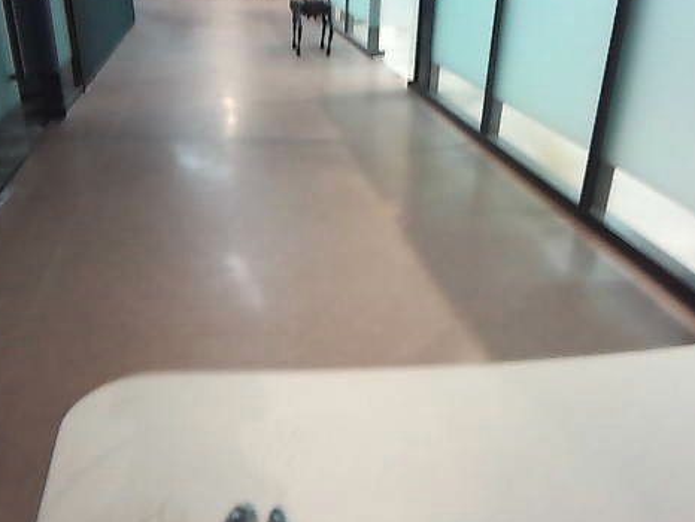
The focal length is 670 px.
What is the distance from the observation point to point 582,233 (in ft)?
7.933

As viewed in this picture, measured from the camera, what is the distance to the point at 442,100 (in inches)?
149.65

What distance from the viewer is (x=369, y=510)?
314mm

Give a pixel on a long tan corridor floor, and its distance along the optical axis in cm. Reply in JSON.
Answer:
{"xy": [284, 206], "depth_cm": 252.9}

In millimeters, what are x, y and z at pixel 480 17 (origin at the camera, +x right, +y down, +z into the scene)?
(621, -1138, 3203)

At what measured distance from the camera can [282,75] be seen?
452.4 cm

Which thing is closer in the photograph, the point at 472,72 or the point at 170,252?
the point at 170,252

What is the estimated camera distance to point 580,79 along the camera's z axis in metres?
2.444

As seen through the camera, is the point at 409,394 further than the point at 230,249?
No

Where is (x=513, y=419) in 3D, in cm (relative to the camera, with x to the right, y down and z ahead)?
(9.2, 8.8, 38.0)

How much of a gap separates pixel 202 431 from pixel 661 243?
83.36 inches

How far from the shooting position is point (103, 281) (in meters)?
1.957

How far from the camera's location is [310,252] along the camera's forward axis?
2186 mm

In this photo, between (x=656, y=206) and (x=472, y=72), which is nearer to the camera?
(x=656, y=206)

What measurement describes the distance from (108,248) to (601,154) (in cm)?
168.4

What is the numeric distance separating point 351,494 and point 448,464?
0.055 metres

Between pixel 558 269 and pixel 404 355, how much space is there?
2.416 feet

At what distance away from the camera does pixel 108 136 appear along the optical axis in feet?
10.462
